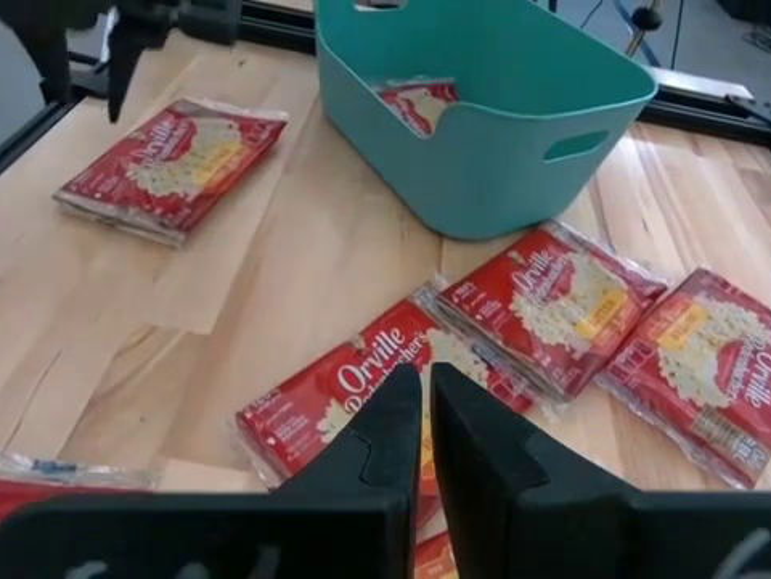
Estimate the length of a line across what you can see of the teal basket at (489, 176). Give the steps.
Actual size ≈ 25.0 cm
Edge pixels: (331, 119), (633, 119)
Size in the image = 633 - 331 = 302 px
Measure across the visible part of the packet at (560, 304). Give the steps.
Actual size ≈ 10.0 cm
Edge pixels: (500, 254), (614, 348)
Size in the image = √((614 - 500)² + (348 - 254)²) = 148 px
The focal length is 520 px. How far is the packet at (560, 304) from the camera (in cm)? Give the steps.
Distance = focal length × actual size / size in the image = 520 × 10.0 / 148 = 35.1 cm
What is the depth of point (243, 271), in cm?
35.3
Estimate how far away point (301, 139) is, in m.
0.47
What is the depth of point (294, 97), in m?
0.52
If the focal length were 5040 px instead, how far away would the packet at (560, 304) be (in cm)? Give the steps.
Distance = focal length × actual size / size in the image = 5040 × 10.0 / 148 = 340.5 cm
